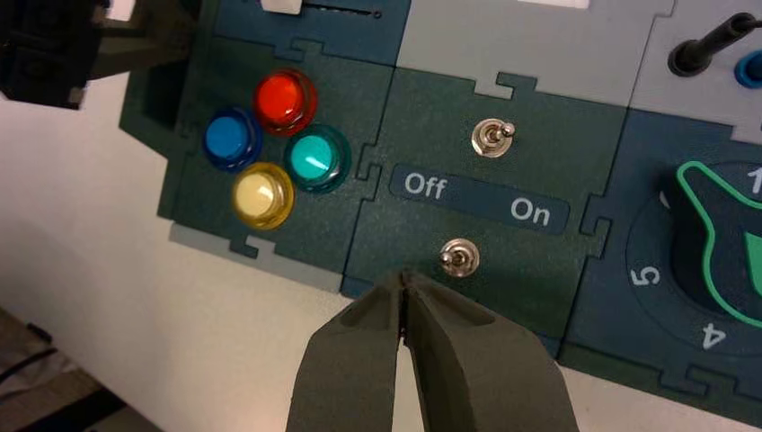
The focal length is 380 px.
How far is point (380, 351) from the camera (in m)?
0.078
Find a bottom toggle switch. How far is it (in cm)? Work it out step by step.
Position in the image: (458, 257)
Endpoints: (438, 258), (480, 258)
Apparent size = 480 - 438 = 42 px
True size ≈ 1.8 cm
Distance = focal length × true size / apparent size = 380 × 1.8 / 42 = 16.3 cm
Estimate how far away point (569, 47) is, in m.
0.160
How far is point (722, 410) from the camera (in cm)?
14.7
